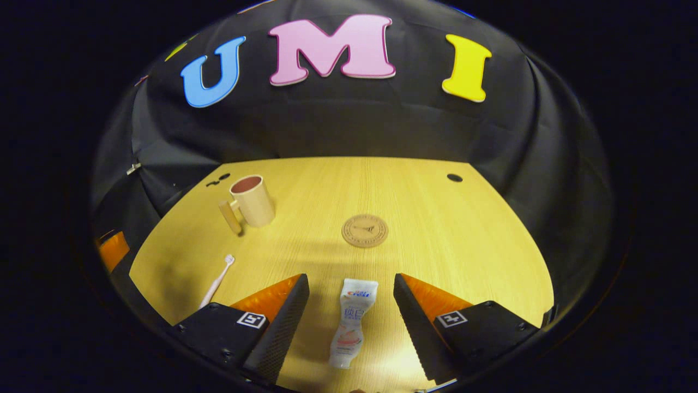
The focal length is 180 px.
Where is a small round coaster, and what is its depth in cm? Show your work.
Pixel: (364, 230)
Edge pixels: (342, 231), (387, 231)
Size in pixels = 387 − 342 = 45 px
Real size ≈ 9.2 cm
Distance from the camera = focal length × real size / size in pixels = 180 × 9.2 / 45 = 36.8 cm
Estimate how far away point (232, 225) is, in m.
0.274
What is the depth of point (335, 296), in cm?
22.0
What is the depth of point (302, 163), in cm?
60.5
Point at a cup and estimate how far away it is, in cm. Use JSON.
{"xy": [263, 212], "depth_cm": 32.9}
